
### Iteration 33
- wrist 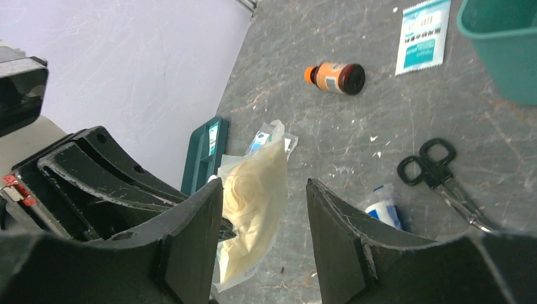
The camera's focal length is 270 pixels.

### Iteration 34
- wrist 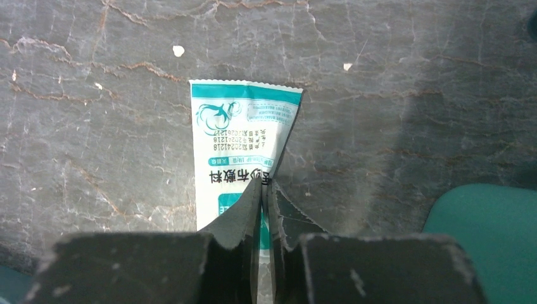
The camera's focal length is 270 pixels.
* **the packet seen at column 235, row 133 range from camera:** 15.2 cm
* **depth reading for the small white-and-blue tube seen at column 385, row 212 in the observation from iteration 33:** 29.5 cm
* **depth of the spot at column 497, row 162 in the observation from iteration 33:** 25.6 cm
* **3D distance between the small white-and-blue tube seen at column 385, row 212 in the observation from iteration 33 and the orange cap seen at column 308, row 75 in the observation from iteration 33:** 25.8 cm
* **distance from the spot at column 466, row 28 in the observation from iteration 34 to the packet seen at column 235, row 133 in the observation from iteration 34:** 13.5 cm
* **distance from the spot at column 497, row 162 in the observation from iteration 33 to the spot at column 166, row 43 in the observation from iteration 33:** 74.4 cm
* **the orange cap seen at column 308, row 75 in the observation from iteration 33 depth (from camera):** 45.4 cm
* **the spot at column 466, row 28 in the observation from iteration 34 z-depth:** 14.3 cm
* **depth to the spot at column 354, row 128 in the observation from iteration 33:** 39.2 cm
